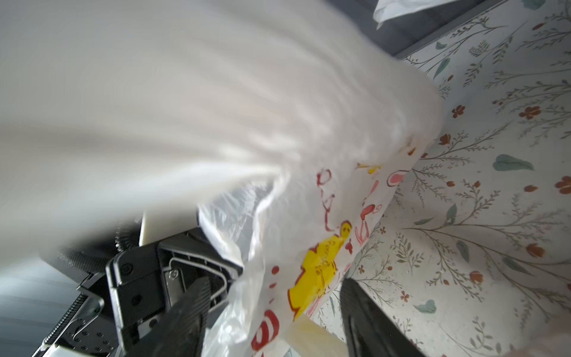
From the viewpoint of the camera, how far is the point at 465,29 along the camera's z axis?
1.001 feet

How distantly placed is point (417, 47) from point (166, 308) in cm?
53.7

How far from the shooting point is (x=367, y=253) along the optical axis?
0.343 m

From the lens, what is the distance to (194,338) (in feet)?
0.265

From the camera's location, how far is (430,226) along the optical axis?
0.866 feet

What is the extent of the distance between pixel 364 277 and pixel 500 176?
0.718 feet

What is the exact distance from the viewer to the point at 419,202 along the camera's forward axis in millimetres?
286

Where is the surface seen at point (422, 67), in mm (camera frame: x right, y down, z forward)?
(260, -179, 355)

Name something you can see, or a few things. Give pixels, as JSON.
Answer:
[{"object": "plastic bag", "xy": [216, 108]}]

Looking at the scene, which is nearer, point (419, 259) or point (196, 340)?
point (196, 340)

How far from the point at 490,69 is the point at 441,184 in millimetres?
148

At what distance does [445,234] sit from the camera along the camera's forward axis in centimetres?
24.5

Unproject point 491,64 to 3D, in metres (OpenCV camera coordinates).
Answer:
(0.277, -0.132, 0.257)

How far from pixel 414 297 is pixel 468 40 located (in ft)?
1.149

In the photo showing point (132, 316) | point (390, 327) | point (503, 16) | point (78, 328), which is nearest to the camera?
point (390, 327)

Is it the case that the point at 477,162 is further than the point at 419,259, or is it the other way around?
the point at 419,259

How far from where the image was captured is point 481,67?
0.267 m

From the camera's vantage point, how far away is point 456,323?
0.693 ft
